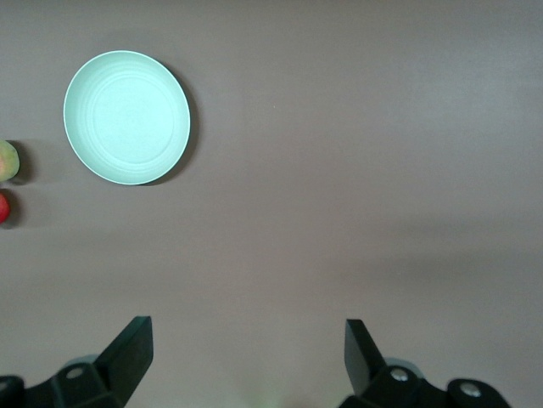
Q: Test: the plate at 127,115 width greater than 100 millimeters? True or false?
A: True.
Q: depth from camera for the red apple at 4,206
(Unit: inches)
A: Approximately 23.9 inches.
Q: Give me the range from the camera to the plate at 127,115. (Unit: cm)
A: Approximately 58.7 centimeters.
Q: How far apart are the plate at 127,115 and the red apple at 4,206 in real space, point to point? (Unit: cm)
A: Approximately 29.1 centimeters.
